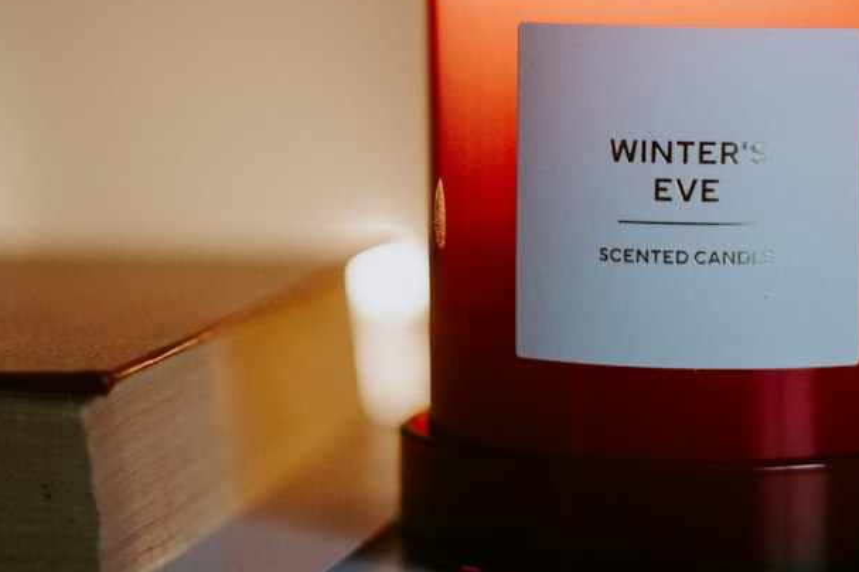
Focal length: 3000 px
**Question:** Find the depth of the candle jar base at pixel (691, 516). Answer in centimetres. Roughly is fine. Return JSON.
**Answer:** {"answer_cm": 45}

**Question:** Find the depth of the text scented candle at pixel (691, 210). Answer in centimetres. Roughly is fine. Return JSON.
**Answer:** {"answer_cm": 45}

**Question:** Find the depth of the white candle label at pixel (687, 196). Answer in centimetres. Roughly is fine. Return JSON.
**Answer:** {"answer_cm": 45}

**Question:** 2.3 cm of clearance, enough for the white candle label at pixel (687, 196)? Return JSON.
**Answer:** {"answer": false}

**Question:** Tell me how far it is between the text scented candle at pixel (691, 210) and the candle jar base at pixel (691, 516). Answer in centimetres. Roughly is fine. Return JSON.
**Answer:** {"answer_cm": 5}

